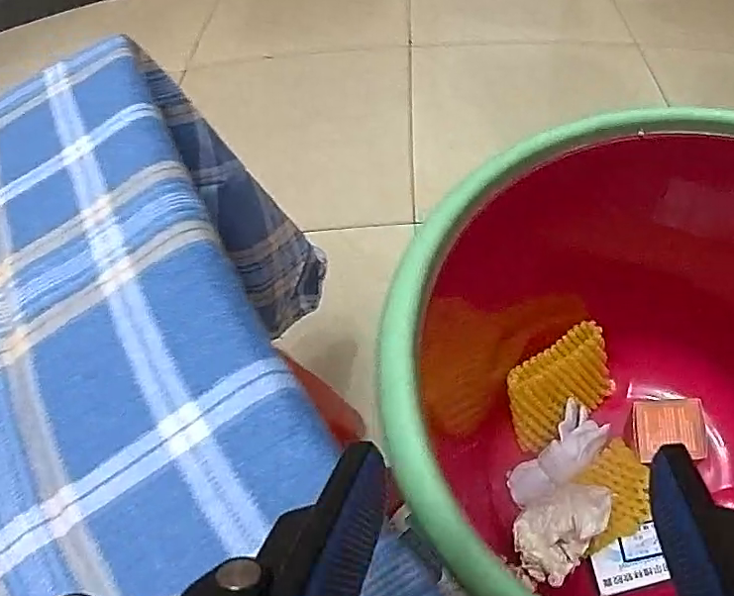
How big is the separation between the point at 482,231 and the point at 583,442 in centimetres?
19.9

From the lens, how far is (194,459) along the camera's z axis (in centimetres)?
16.1

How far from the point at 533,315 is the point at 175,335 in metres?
0.225

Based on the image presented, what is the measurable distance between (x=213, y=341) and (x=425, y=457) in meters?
0.073

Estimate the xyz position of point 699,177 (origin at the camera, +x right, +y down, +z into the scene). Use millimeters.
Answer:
(159, -60, 260)

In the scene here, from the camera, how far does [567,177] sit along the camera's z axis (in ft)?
0.858

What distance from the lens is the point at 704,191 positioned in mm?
266

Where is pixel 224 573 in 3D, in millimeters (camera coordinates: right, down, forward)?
(-23, 39, 81)

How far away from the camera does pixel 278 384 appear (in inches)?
6.76

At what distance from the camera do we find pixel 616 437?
0.392 m

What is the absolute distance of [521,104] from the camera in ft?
3.477

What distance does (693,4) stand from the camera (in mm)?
1253

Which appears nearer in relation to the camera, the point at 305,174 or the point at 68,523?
the point at 68,523

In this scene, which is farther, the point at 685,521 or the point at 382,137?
the point at 382,137

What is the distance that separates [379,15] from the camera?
128.2 centimetres

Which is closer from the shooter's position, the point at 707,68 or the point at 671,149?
the point at 671,149

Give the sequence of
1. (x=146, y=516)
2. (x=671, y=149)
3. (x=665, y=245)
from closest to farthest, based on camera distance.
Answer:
(x=146, y=516)
(x=671, y=149)
(x=665, y=245)

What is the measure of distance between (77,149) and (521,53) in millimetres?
1094

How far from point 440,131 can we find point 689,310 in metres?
0.755

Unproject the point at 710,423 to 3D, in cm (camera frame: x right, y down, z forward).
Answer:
(24.0, 9.1, 37.6)

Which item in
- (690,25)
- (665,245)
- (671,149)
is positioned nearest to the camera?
(671,149)

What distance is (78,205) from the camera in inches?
8.93

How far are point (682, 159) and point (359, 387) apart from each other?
0.575 meters
